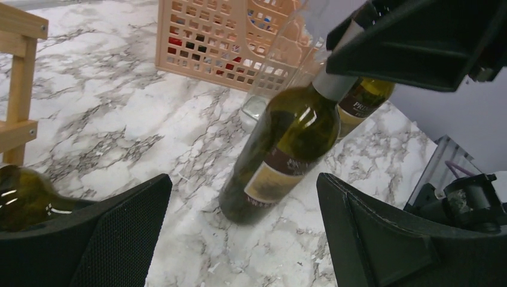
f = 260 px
(1) side-to-side offset of the wine bottle at <370, 92> from fingertips
[cm] Leave out the unit. Count right as positive.
Solution: 15.9
(2) what sideways move puts the gripper in line with the wooden wine rack at <23, 27> in cm? Leave out the unit. Positive means right.
Solution: -19.3
(3) What is the distance between the camera and the wooden wine rack at <23, 27> in cm? Leave out the unit.
Solution: 22.3
(4) Estimate how much forward motion is left before the fingertips come level with the wine bottle at <370, 92>. [cm] Leave out the unit.
Solution: 18.9
